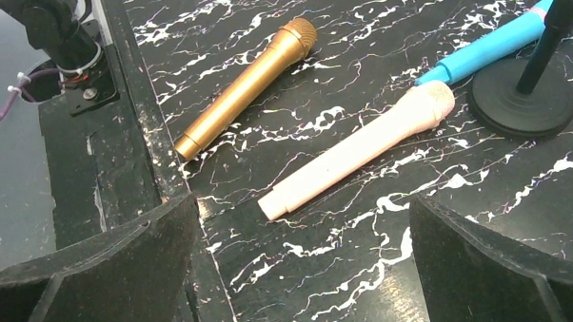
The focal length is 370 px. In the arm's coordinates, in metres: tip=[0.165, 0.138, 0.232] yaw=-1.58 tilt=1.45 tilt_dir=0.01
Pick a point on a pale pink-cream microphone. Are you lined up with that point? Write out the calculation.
Pale pink-cream microphone: at (425, 104)
Spot straight below the gripper: (337, 312)
Offset right in the image ≈ 0.102 m
Offset up in the image ≈ 0.190 m
Image right, in the arm's axes = (cos(yaw), sin(yaw)) = (cos(-1.58), sin(-1.58)) = (-0.009, -1.000)
Image up, in the arm's axes = (-sin(yaw), cos(yaw)) = (1.000, -0.009)
Move = offset right × image right + offset up × image up = 0.102 × (-0.009, -1.000) + 0.190 × (1.000, -0.009) = (0.189, -0.104) m
Goal = tip + move = (0.165, 0.138) + (0.189, -0.104) = (0.354, 0.034) m
Length of the move = √(0.189² + (-0.104)²) = 0.216 m
Lined up (within 0.02 m)? 0.216 ≥ 0.02, so no
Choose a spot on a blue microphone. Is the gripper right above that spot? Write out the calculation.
Blue microphone: at (525, 28)
Spot straight below the gripper: (337, 312)
Offset right in the image ≈ 0.236 m
Offset up in the image ≈ 0.298 m
Image right, in the arm's axes = (cos(yaw), sin(yaw)) = (cos(-1.58), sin(-1.58)) = (-0.009, -1.000)
Image up, in the arm's axes = (-sin(yaw), cos(yaw)) = (1.000, -0.009)
Move = offset right × image right + offset up × image up = 0.236 × (-0.009, -1.000) + 0.298 × (1.000, -0.009) = (0.296, -0.239) m
Goal = tip + move = (0.165, 0.138) + (0.296, -0.239) = (0.461, -0.101) m
Length of the move = √(0.296² + (-0.239)²) = 0.380 m
Lined up (within 0.02 m)? 0.380 ≥ 0.02, so no
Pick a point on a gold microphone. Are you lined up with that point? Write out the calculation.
Gold microphone: at (295, 40)
Spot straight below the gripper: (337, 312)
Offset right in the image ≈ -0.036 m
Offset up in the image ≈ 0.314 m
Image right, in the arm's axes = (cos(yaw), sin(yaw)) = (cos(-1.58), sin(-1.58)) = (-0.009, -1.000)
Image up, in the arm's axes = (-sin(yaw), cos(yaw)) = (1.000, -0.009)
Move = offset right × image right + offset up × image up = -0.036 × (-0.009, -1.000) + 0.314 × (1.000, -0.009) = (0.314, 0.033) m
Goal = tip + move = (0.165, 0.138) + (0.314, 0.033) = (0.479, 0.171) m
Length of the move = √(0.314² + 0.033²) = 0.316 m
Lined up (within 0.02 m)? 0.316 ≥ 0.02, so no
